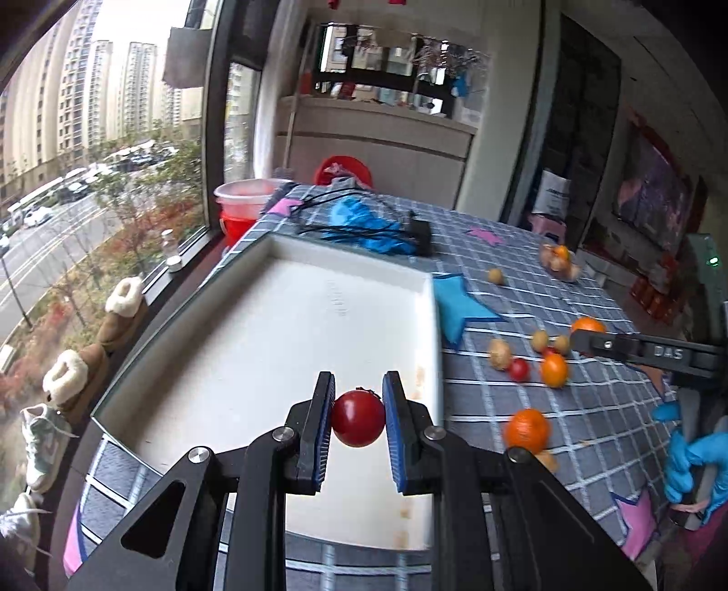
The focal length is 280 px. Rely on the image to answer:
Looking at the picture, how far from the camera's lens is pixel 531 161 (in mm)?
1271

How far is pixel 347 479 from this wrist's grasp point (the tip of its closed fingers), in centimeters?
7.5

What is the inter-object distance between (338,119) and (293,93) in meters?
0.329

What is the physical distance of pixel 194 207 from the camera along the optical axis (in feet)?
3.639

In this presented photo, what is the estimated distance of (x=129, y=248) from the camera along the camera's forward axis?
0.779m

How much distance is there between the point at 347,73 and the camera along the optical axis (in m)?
1.500

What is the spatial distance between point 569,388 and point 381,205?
515 millimetres

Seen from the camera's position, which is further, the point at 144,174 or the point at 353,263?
the point at 144,174

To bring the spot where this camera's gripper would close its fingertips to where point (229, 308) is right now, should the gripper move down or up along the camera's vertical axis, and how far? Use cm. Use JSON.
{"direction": "up", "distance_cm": 3.7}

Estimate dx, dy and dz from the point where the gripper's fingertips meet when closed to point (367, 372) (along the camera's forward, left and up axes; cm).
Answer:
(9.5, -0.9, -1.6)

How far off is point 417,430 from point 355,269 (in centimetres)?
26.7

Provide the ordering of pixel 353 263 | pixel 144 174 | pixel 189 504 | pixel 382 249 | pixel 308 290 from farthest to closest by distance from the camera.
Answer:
1. pixel 144 174
2. pixel 382 249
3. pixel 353 263
4. pixel 308 290
5. pixel 189 504

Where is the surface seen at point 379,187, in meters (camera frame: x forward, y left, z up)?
(1.553, -0.134, 0.733)

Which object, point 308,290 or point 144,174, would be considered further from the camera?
point 144,174

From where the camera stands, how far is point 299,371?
215 mm

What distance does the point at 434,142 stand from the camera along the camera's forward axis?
1.380m

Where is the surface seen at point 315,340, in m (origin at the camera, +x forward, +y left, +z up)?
(0.244, 0.037, -0.026)

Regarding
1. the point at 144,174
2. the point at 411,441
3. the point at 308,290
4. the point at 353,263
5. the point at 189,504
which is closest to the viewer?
the point at 189,504

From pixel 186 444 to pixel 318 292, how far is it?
0.201 metres

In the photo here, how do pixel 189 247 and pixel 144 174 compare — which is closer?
pixel 144 174

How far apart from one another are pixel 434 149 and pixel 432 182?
8.46 inches

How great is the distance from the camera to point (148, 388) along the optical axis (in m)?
0.153

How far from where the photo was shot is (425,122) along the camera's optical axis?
1.307 m

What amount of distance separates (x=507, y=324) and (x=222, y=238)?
1.298 m

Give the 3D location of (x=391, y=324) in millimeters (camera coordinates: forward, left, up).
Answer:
(279, -35, -14)

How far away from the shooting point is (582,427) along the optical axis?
0.642ft

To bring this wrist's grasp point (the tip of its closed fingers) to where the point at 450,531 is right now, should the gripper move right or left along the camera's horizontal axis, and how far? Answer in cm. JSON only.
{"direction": "right", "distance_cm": 2.0}
